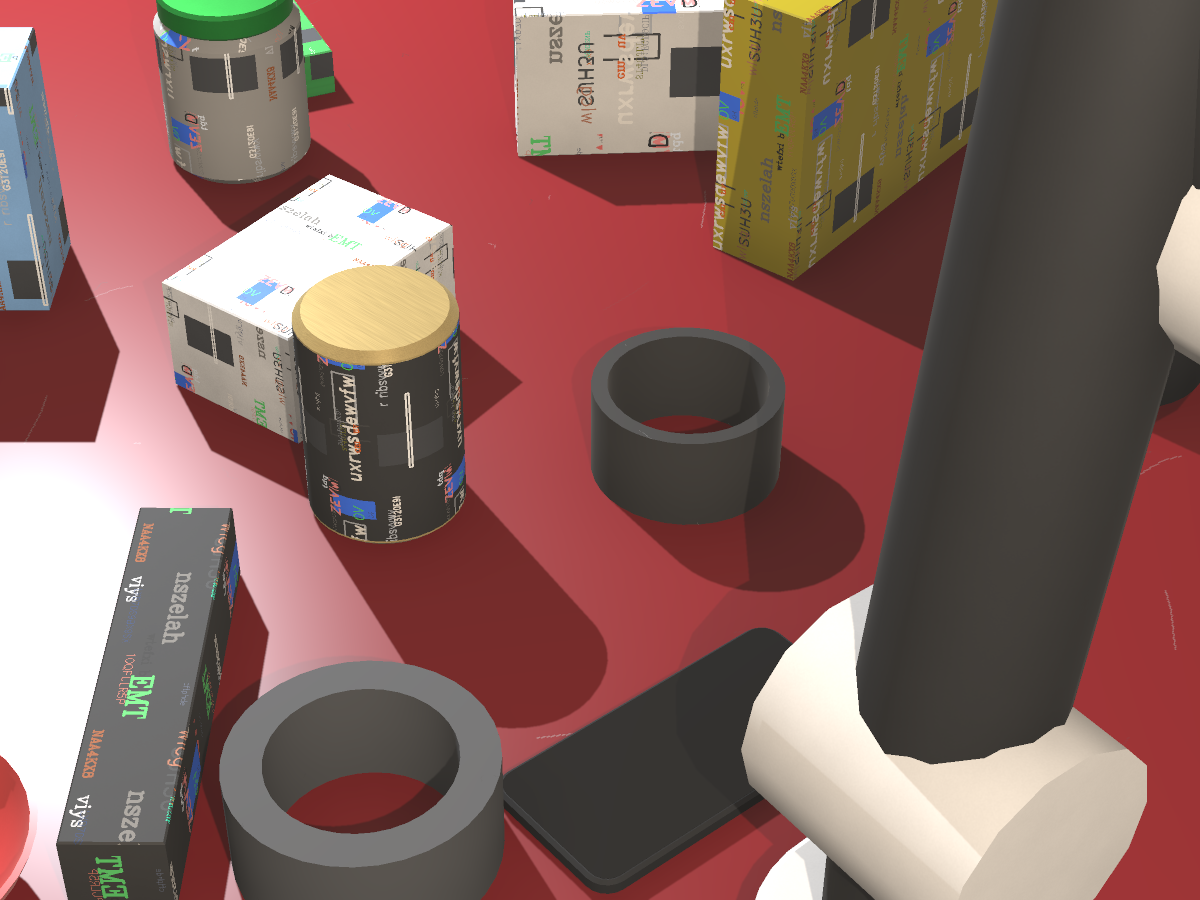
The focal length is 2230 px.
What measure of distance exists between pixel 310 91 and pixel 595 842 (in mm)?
622

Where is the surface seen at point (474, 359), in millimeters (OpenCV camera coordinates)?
(-64, -46, 1139)

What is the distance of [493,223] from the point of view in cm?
123.8

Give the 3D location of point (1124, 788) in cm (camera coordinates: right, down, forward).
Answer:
(17.2, 11.1, 73.0)

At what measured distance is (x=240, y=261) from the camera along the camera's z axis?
1094mm

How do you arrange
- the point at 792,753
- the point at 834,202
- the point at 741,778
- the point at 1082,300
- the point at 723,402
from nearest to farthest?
the point at 1082,300 → the point at 792,753 → the point at 741,778 → the point at 723,402 → the point at 834,202

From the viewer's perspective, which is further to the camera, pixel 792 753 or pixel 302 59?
pixel 302 59

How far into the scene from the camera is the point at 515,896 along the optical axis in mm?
864

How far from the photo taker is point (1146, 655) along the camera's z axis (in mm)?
972

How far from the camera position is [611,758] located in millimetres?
910

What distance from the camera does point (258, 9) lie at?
1.209m

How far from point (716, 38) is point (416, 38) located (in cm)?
23.8

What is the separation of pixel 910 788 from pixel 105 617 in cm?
42.2

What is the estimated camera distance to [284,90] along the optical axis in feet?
4.077

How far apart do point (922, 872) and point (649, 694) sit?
249mm

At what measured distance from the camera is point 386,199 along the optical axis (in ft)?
3.739

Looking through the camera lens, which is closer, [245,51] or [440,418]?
[440,418]
